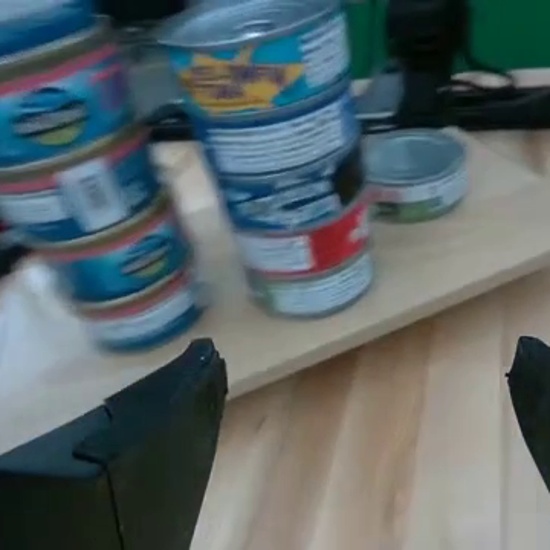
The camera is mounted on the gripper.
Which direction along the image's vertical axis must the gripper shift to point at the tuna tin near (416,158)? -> up
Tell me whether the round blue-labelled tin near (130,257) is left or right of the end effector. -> left
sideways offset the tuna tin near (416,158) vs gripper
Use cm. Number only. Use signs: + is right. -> 5.8
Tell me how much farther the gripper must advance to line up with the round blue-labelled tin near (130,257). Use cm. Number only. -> 13.8
